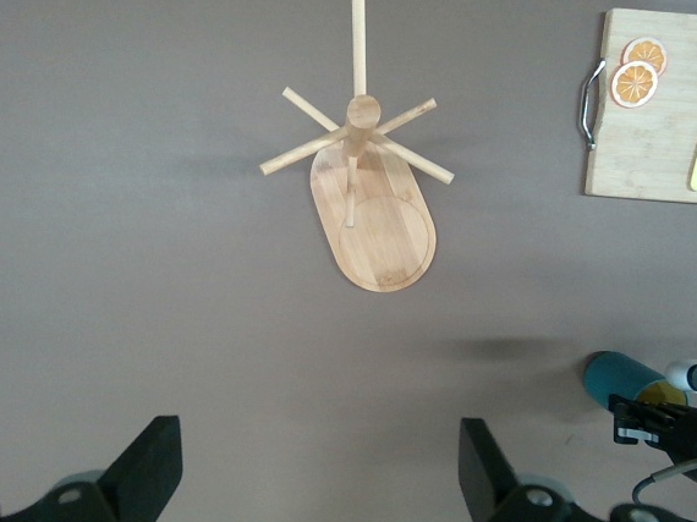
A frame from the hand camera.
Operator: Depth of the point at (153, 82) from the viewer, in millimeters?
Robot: 610 millimeters or so.
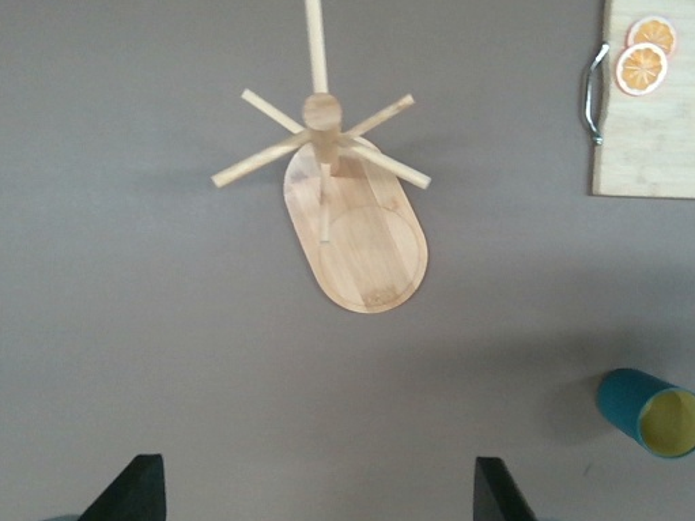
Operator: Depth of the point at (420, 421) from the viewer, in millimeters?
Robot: 654 millimeters or so.
